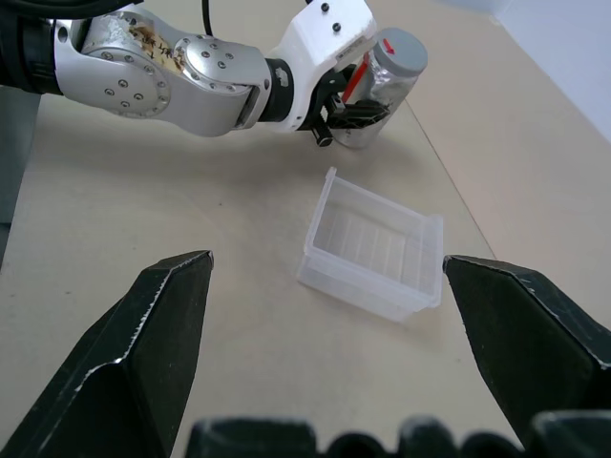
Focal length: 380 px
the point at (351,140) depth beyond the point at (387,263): 65 millimetres
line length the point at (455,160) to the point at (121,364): 445 millimetres
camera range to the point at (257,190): 306 millimetres
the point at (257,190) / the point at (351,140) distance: 119 millimetres
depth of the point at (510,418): 75 millimetres
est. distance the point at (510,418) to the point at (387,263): 230 millimetres
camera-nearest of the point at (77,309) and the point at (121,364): The point at (121,364)
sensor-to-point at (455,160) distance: 438 millimetres
